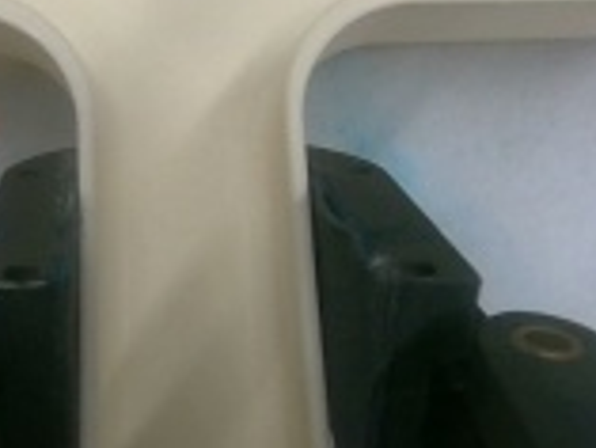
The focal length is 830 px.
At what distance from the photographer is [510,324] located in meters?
0.078

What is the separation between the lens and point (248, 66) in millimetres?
106

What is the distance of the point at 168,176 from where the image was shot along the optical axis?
10.0cm

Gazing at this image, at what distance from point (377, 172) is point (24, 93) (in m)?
0.050

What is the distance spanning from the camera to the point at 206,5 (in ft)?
0.350

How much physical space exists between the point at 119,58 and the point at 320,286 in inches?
1.55

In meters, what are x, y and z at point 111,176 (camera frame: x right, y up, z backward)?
(-0.023, 0.006, -0.099)

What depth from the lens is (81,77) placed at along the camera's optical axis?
0.089 m

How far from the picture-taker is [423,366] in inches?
3.06

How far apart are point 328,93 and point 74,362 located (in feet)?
0.183

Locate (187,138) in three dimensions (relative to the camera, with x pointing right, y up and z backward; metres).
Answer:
(-0.014, 0.011, -0.102)

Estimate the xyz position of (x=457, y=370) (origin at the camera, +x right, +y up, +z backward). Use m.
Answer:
(0.014, -0.013, -0.077)

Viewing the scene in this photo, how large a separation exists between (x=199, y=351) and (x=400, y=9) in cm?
4.5

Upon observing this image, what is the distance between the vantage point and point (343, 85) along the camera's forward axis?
11.7cm

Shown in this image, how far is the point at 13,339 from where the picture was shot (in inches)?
2.76

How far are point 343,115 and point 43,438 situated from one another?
64 mm

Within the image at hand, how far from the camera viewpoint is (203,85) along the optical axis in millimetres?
104

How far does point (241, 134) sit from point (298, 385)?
31mm
